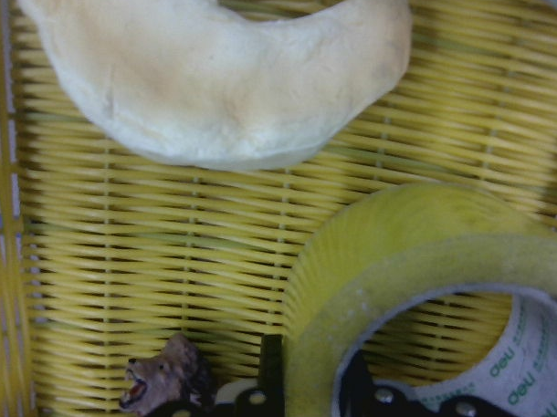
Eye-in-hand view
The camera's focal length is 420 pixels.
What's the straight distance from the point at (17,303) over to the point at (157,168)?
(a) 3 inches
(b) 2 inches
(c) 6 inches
(a) 3 inches
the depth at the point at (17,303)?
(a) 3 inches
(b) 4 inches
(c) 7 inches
(c) 7 inches
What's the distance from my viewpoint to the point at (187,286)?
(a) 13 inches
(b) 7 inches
(b) 7 inches
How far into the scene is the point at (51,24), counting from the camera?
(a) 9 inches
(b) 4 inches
(b) 4 inches
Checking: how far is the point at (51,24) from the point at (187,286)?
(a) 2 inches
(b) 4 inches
(b) 4 inches
